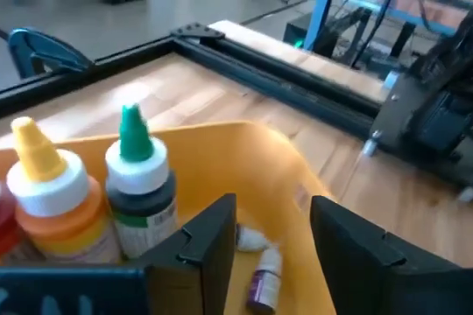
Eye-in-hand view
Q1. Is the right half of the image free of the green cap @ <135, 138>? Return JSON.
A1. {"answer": "yes"}

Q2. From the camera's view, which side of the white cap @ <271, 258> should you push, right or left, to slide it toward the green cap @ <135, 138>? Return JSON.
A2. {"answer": "right"}

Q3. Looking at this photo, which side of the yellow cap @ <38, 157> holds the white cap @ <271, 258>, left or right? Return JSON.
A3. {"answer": "right"}

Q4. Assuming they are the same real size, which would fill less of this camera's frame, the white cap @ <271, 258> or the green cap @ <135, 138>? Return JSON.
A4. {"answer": "the white cap"}

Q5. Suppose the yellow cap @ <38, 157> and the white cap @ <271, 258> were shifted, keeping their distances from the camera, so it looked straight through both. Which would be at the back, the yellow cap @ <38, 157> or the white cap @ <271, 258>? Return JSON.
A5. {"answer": "the white cap"}

